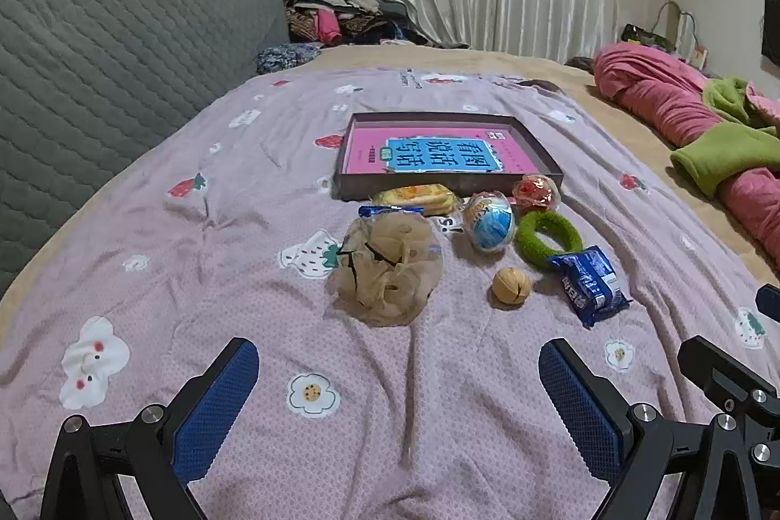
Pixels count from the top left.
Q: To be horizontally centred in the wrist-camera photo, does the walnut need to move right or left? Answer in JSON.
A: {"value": "left"}
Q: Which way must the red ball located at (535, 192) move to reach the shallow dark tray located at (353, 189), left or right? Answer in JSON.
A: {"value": "left"}
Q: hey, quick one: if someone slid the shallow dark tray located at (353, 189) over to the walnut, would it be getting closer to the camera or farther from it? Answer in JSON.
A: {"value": "closer"}
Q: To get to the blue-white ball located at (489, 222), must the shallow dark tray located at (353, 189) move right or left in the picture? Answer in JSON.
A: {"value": "right"}
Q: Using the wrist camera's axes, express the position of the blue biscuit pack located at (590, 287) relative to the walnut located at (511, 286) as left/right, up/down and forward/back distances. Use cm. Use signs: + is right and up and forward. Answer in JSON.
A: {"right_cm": 7, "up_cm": 0, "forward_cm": -1}
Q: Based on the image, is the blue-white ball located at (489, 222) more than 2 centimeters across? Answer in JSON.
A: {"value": true}
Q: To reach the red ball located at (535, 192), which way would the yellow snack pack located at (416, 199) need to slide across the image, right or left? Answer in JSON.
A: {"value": "right"}
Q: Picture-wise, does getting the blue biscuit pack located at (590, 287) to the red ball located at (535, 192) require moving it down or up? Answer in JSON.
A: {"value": "up"}
